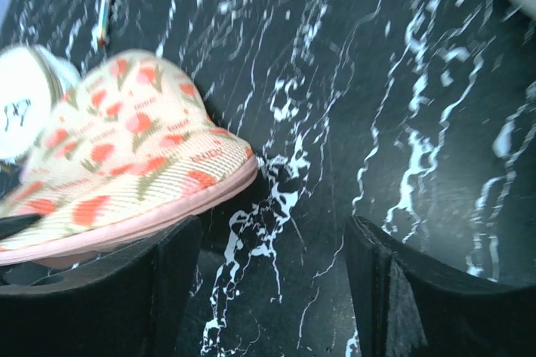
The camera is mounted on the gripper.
(1) Say whether the arm needs to shift left or right to align with the laundry bag at (165, 179).
Solution: Left.
(2) How far does the hand have to reach forward to get level with the laundry bag at (165, 179), in mm?
Solution: 56 mm.
